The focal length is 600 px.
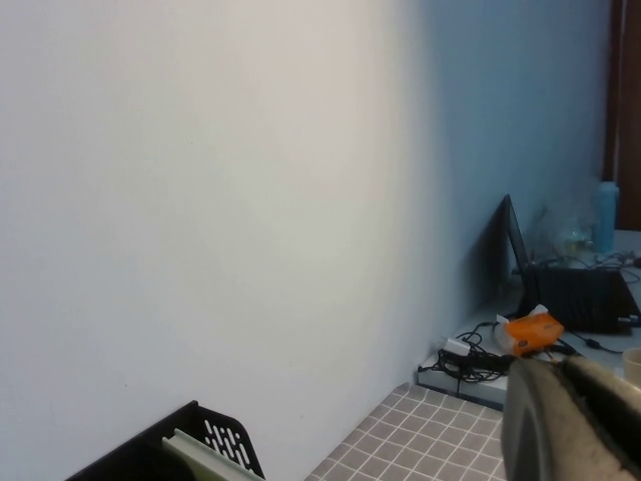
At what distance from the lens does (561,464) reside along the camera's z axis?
0.247 ft

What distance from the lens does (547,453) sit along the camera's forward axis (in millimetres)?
80

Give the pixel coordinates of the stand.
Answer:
(215, 435)

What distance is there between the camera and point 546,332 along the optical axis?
1.113m

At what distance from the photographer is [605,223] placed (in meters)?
1.686

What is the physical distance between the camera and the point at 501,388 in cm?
103.1

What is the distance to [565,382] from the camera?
0.099 metres
